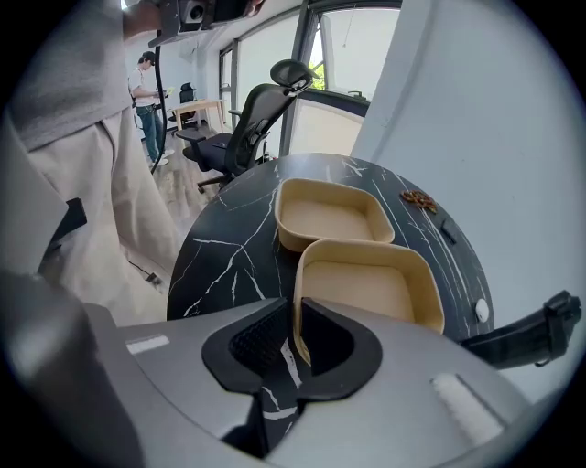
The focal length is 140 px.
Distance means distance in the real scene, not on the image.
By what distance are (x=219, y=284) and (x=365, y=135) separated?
71.6 centimetres

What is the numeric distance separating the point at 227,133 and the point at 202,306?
1549mm

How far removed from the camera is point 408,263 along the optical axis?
0.499 ft

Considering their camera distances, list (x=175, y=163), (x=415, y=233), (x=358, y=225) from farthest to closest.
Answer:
(x=175, y=163), (x=415, y=233), (x=358, y=225)

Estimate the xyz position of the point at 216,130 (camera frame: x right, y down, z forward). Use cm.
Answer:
(-167.1, -217.2, 232.3)

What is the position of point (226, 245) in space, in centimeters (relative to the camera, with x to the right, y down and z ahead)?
(-9.2, 1.9, 17.4)

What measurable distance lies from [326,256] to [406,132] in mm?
620

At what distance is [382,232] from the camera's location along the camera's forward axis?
0.617 feet

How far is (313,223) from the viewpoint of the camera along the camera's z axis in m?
0.211

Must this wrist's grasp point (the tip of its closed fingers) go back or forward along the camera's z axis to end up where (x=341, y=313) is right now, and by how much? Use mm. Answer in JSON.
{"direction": "back", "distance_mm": 31}

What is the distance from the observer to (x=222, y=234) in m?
0.183

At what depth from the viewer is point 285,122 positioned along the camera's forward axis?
46.11 inches

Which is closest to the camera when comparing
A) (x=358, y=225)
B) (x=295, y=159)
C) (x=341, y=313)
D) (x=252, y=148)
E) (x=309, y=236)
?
(x=341, y=313)

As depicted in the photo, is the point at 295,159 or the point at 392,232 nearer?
the point at 392,232

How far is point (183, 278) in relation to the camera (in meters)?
0.137

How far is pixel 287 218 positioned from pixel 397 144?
59.6 centimetres

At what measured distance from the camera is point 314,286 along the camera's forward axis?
15.0 centimetres

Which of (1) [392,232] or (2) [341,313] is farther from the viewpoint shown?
(1) [392,232]

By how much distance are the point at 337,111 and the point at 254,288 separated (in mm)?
1190

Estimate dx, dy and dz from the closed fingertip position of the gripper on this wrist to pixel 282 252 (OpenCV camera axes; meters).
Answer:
(-0.009, -0.025, 0.074)

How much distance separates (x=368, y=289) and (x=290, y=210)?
6.29 inches

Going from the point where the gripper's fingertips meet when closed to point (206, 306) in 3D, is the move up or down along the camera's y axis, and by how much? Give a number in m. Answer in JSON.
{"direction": "down", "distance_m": 0.029}

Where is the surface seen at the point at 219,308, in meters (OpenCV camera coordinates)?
(-0.082, 0.083, 0.127)

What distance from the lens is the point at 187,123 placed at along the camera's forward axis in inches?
101.14

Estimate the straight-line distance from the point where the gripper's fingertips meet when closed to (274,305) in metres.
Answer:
0.017

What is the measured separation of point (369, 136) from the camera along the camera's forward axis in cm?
48.2

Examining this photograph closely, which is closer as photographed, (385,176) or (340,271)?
(340,271)
